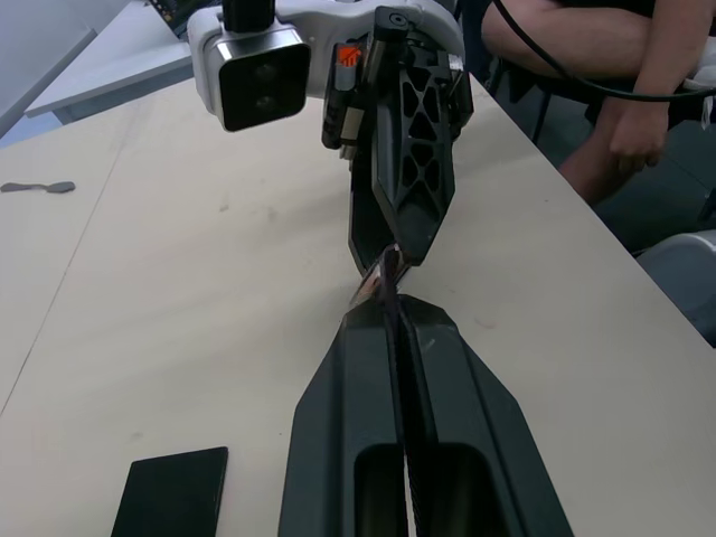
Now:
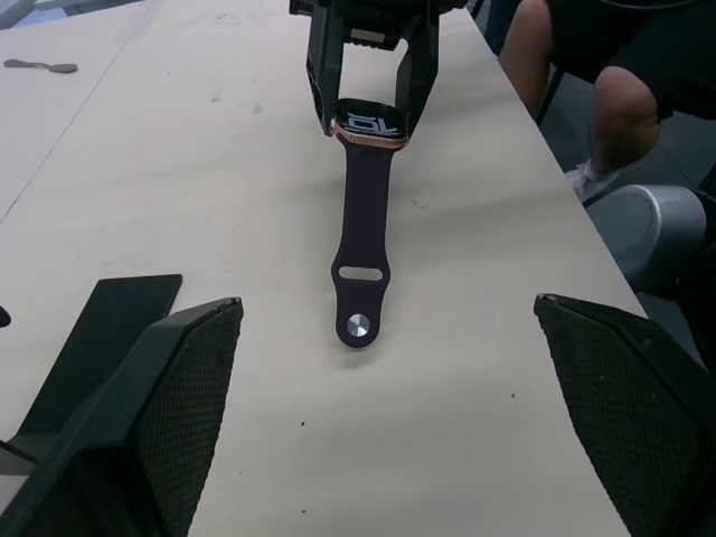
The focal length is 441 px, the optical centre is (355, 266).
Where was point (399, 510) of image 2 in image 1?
out of view
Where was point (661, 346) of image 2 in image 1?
on the gripper
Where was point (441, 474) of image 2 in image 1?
out of view
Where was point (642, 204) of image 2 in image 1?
[702, 255]
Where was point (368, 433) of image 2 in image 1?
out of view
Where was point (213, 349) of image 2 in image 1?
on the gripper
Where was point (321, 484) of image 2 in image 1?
out of view
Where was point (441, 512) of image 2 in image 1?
out of view
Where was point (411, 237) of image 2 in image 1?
hidden
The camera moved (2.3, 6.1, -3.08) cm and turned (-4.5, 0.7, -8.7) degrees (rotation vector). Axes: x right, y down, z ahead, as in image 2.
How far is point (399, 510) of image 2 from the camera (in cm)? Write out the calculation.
Same point in image 1: out of view, so can't triangulate
Depth ≈ 16.5 cm
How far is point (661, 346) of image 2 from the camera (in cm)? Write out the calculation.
Same point in image 1: it moves with the camera, so can't triangulate
Depth ≈ 6.9 cm
